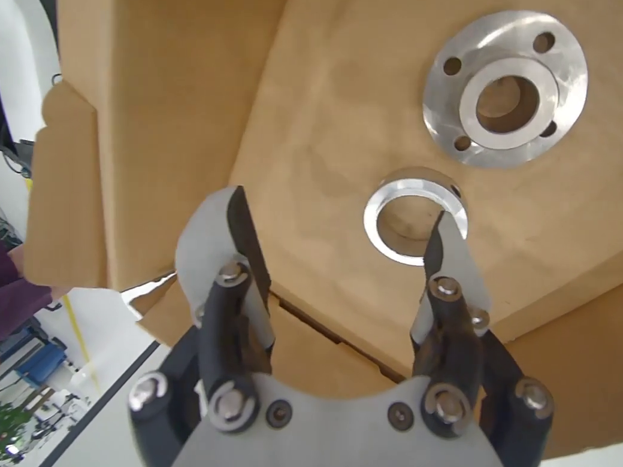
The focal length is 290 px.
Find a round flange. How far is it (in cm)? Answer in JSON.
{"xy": [531, 46], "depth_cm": 9.2}
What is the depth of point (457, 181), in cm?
13.3
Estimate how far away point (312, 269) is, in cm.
19.9
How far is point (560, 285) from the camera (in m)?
0.141
